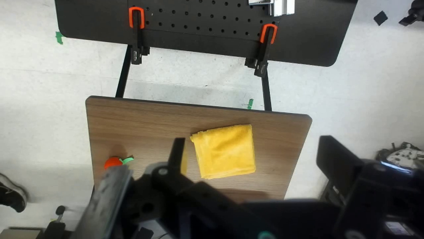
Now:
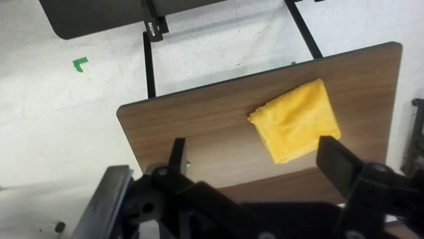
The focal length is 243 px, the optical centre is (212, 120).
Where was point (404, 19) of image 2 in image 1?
[342, 95]
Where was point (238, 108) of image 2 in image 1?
[185, 127]
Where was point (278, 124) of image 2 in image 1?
[211, 148]
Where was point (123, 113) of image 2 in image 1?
[91, 102]
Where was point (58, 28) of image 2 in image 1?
[62, 26]
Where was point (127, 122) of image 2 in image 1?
[93, 110]
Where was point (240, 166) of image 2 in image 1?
hidden
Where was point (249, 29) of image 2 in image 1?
[224, 60]
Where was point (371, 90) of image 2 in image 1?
[284, 144]
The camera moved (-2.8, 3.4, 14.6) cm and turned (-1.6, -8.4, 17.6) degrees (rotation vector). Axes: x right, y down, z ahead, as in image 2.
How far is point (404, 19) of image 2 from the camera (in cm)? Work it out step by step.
Match in image 1: (342, 95)
Lens distortion: small
Without the rotation = (342, 95) rotated by (1.6, 8.4, -17.6) degrees = (376, 38)
Disparity in x = 376 - 404 = -28 px
Pixels from centre = 376 - 212 = 164 px
Depth = (focal length * move right - pixels from centre * move ahead) / disparity = (243 * (-2.8) - 164 * 14.6) / (-28) = (-680.4 - 2394.4) / (-28) = -3074.8 / (-28) = 109.8 cm
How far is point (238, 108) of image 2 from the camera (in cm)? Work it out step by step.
Match in image 1: (185, 127)
Lens distortion: small
Without the rotation = (185, 127) rotated by (1.6, 8.4, -17.6) degrees = (223, 123)
Disparity in x = 223 - 238 = -15 px
Pixels from centre = 223 - 212 = 11 px
Depth = (focal length * move right - pixels from centre * move ahead) / disparity = (243 * (-2.8) - 11 * 14.6) / (-15) = (-680.4 - 160.6) / (-15) = -841 / (-15) = 56.1 cm
